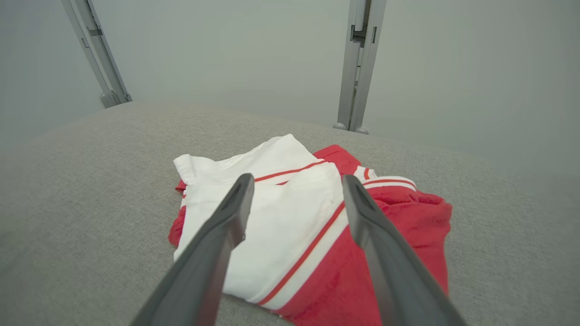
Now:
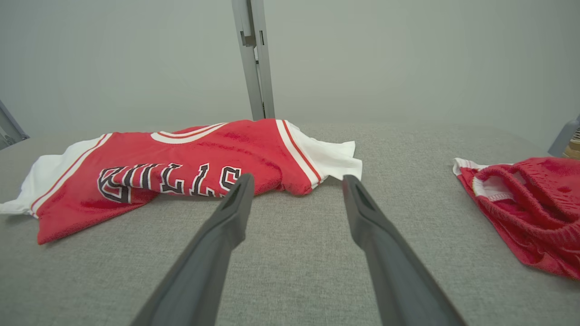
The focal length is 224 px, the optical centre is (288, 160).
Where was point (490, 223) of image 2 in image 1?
out of view
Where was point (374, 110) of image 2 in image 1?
[486, 140]
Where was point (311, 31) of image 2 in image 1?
[436, 34]
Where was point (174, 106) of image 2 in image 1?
[260, 92]
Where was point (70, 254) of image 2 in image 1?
[169, 251]
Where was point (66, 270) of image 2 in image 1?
[165, 272]
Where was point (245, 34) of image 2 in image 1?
[356, 29]
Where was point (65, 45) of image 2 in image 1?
[176, 17]
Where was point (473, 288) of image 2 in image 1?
out of view
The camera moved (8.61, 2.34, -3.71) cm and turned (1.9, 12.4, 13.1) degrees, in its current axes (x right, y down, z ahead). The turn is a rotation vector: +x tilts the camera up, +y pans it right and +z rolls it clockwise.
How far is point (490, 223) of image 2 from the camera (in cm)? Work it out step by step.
Same point in image 1: out of view, so can't triangulate
Depth by eye ≈ 20.5 cm
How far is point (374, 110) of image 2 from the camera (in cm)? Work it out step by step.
Same point in image 1: (486, 140)
Lens distortion: too large to triangulate
Depth by eye ≈ 67.9 cm
